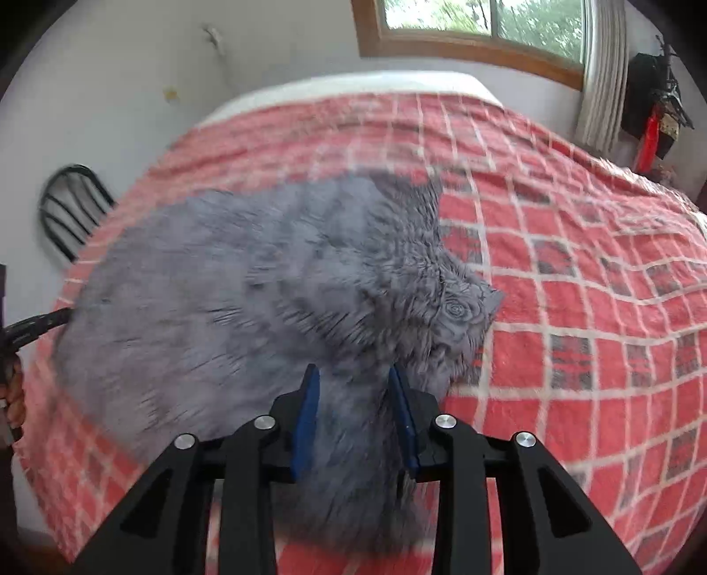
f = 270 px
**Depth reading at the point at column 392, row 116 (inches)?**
15.5

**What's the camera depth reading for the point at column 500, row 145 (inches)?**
12.2

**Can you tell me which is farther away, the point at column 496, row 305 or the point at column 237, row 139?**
point at column 237, row 139

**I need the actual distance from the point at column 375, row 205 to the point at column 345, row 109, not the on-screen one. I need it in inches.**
15.5

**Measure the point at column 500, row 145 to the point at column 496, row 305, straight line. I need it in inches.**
11.8

